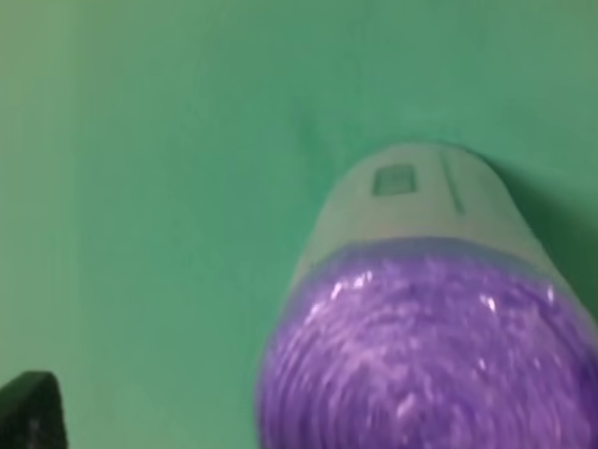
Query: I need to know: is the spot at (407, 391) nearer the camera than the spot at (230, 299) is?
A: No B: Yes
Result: B: Yes
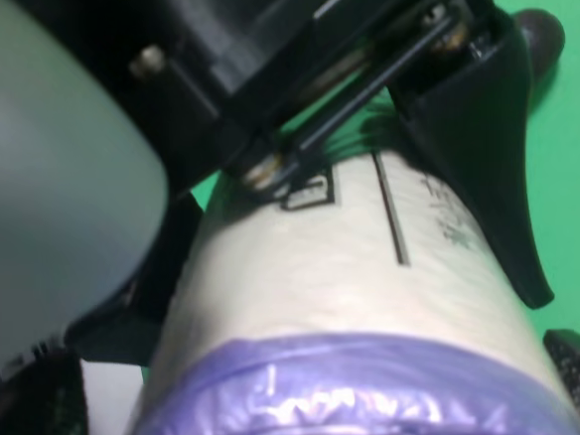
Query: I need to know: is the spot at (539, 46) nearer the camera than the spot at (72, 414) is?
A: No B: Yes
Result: A: No
